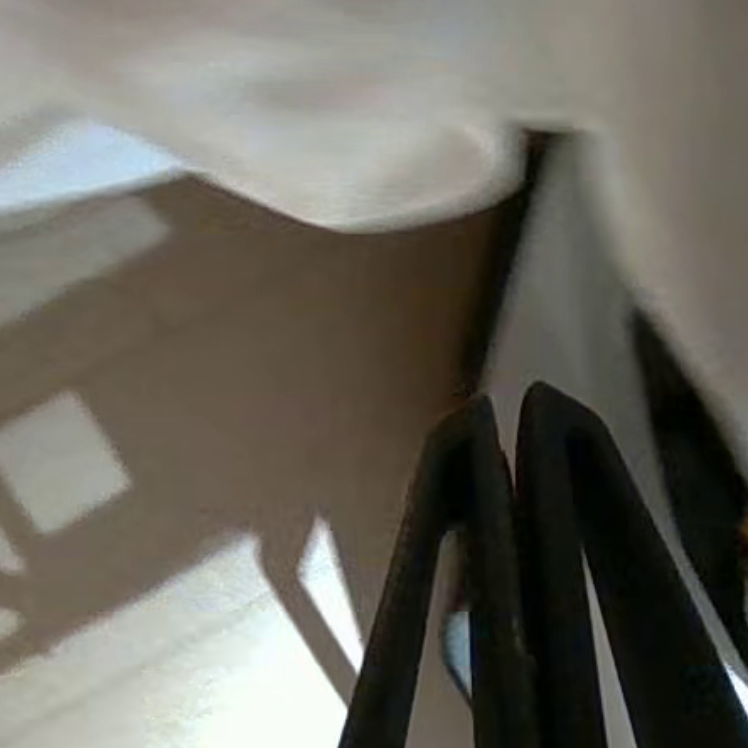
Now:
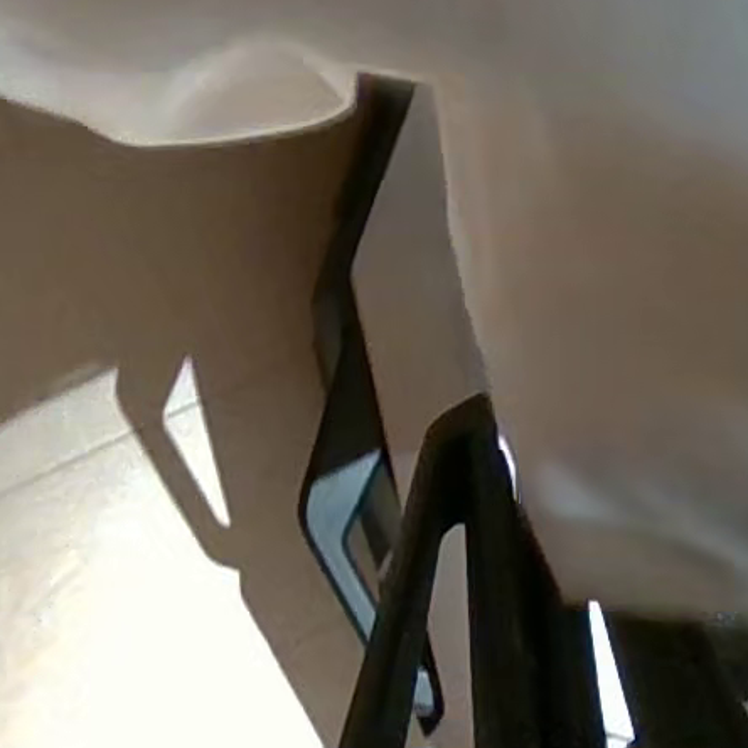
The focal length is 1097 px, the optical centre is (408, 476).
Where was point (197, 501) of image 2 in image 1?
[336, 655]
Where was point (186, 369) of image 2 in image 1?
[319, 531]
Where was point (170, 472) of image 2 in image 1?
[309, 628]
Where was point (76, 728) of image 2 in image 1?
out of view
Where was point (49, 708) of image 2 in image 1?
out of view
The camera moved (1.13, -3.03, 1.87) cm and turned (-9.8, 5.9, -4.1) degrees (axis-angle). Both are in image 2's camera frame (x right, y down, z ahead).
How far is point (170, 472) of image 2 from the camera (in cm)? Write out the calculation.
Same point in image 1: (309, 628)
Lens distortion: small
Without the rotation = (309, 628) rotated by (9.8, -5.9, 4.1) degrees = (191, 429)
Parallax in y = 429 − 472 = -43 px
Pixels from centre = 429 − 476 = -47 px
Depth = (focal length × move down − pixels from centre × move ahead) ÷ parallax = (1097 × (-3.03) − (-47) × 1.87) ÷ (-43) = (-3323.91 − (-87.89)) ÷ (-43) = -3236.02 ÷ (-43) = 75.3 cm
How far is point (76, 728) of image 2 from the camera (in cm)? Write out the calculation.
Same point in image 1: out of view, so can't triangulate
Estimated depth ≈ 80.0 cm
